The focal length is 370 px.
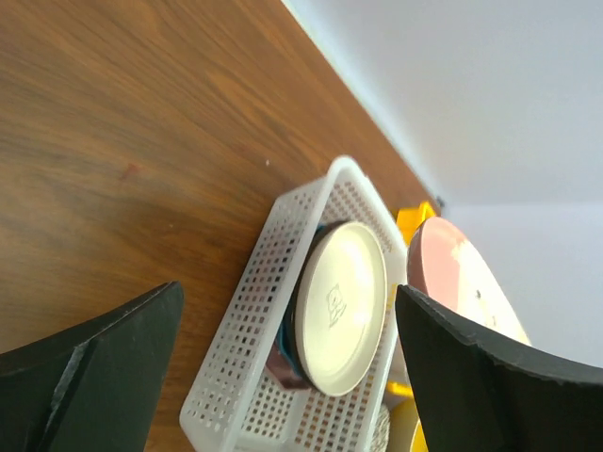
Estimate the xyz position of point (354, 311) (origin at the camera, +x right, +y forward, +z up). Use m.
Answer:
(0.061, 0.477, -0.107)

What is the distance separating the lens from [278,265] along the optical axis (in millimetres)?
365

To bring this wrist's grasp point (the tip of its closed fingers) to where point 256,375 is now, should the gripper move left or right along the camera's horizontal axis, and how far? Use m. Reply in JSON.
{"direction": "left", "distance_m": 0.032}

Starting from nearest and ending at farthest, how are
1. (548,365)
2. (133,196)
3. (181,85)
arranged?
(548,365) < (133,196) < (181,85)

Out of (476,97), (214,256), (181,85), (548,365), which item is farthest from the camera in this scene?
(476,97)

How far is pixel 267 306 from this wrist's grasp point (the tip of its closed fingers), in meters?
0.201

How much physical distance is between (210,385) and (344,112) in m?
0.452

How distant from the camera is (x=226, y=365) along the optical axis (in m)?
0.335

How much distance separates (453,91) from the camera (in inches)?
24.23

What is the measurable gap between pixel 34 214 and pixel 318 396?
1.299 ft

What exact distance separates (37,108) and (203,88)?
0.156 meters

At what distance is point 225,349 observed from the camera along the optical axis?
35.0 cm

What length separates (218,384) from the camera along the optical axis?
0.329 m

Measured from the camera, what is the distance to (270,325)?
30.5 cm

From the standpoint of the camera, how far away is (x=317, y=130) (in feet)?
1.769

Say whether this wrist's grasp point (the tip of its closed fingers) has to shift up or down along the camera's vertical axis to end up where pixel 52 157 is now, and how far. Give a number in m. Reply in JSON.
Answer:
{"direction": "up", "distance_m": 0.077}

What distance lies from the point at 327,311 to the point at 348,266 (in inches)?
2.41

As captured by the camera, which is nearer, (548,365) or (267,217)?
(548,365)

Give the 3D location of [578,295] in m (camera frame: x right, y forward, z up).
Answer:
(0.638, 0.857, -0.156)

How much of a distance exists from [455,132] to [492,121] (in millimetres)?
75

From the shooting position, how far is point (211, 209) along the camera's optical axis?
384mm

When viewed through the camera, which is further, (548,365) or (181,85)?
(181,85)

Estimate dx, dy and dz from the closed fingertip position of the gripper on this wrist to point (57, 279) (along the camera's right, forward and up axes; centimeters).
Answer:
(-17.7, 12.1, -1.3)

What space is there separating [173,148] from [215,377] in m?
0.217

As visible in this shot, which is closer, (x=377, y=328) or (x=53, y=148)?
(x=53, y=148)

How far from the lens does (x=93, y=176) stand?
0.288 meters

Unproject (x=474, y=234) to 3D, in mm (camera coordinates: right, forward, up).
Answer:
(473, 1038, -17)
